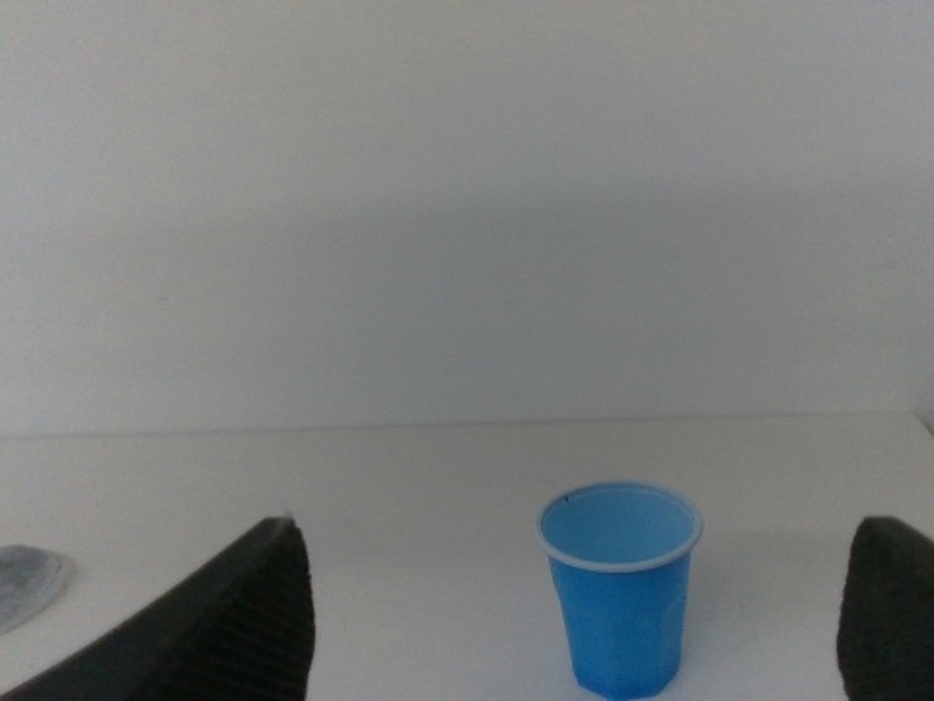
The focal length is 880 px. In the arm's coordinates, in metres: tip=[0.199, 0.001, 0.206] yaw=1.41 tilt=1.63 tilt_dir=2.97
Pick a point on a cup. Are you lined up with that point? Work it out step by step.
Cup: pixel (623, 587)
Going straight down, the gripper lands: below the picture
Gap right in the picture ≈ 0.022 m
Gap up in the picture ≈ 0.204 m
Picture right, in the arm's axes = (cos(yaw), sin(yaw)) = (cos(1.41), sin(1.41)) = (0.160, 0.987)
Picture up, in the arm's axes = (-sin(yaw), cos(yaw)) = (-0.987, 0.160)
Move = gap right × picture right + gap up × picture up = 0.022 × (0.160, 0.987) + 0.204 × (-0.987, 0.160) = (-0.198, 0.054) m
New position = tip + move = (0.199, 0.001) + (-0.198, 0.054) = (0.001, 0.055) m
Length of the move = √((-0.198)² + 0.054²) = 0.205 m
Lined up (within 0.02 m)? 0.205 ≥ 0.02, so no
